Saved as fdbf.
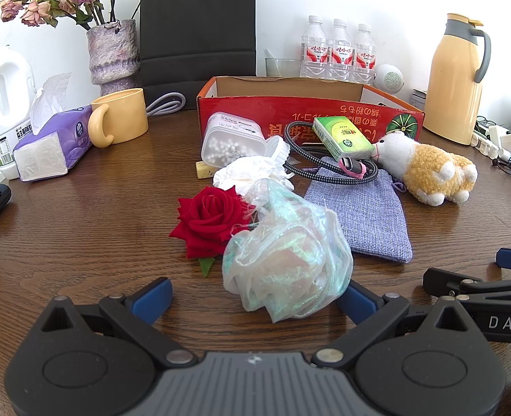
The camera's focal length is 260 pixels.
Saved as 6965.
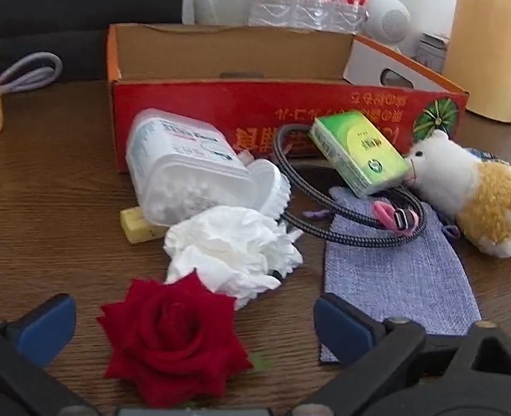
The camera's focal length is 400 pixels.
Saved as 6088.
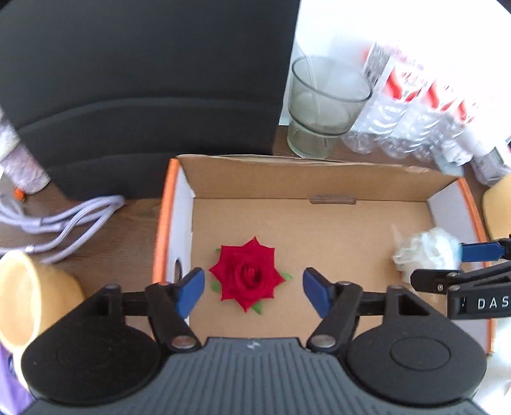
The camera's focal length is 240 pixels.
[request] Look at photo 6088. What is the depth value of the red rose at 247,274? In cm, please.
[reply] About 19.2 centimeters.
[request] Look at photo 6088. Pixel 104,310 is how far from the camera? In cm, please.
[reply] About 7.8 centimeters.
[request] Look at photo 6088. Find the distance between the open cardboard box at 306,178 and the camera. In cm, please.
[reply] About 22.0 centimeters.
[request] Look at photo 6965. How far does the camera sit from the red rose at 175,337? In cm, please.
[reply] About 15.0 centimeters.
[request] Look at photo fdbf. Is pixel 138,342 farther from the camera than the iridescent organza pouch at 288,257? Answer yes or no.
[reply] No.
